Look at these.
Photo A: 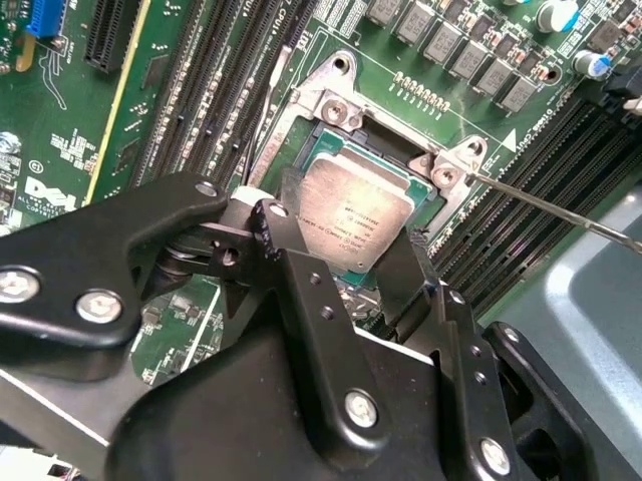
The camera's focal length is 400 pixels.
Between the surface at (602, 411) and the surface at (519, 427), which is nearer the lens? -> The surface at (519, 427).
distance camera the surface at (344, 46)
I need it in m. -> 0.126 m.
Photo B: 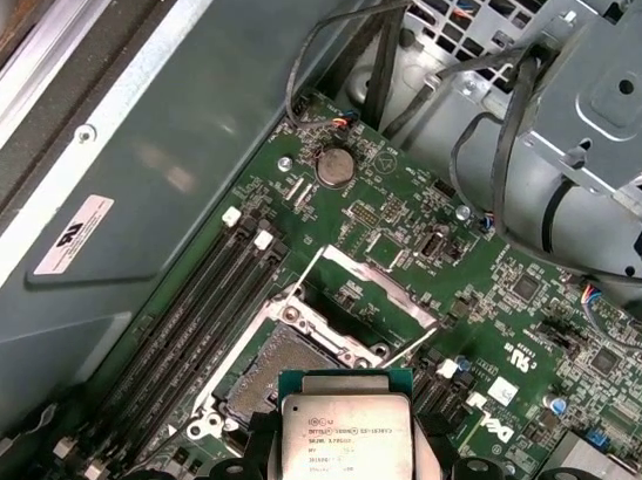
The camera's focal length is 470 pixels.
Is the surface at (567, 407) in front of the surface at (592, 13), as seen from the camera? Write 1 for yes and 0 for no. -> 0
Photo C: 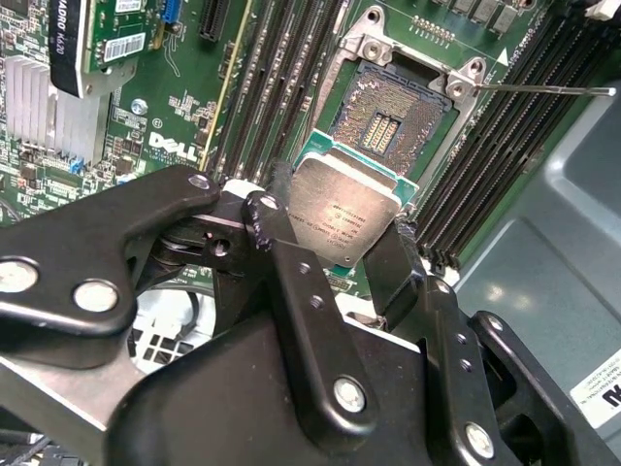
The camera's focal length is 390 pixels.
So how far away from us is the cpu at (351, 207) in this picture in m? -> 0.135 m.
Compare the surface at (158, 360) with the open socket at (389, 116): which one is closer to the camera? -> The open socket at (389, 116).
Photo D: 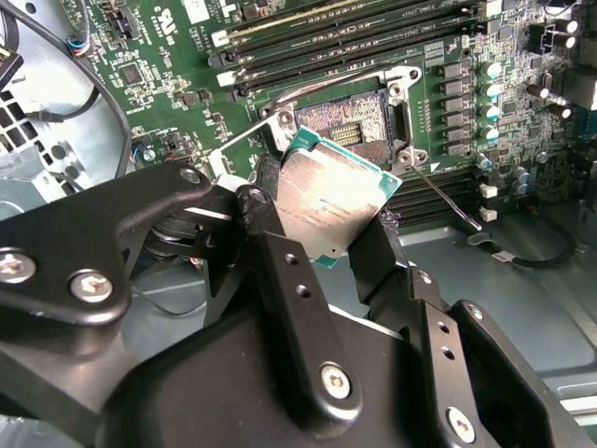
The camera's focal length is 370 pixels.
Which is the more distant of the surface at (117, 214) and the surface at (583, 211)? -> The surface at (583, 211).
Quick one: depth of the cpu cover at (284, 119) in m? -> 0.235 m.
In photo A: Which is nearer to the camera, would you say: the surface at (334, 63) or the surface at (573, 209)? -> The surface at (334, 63).
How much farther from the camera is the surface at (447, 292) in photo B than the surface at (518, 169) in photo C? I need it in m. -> 0.043 m.
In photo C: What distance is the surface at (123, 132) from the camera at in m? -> 0.204 m.
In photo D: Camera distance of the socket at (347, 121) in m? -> 0.240 m.
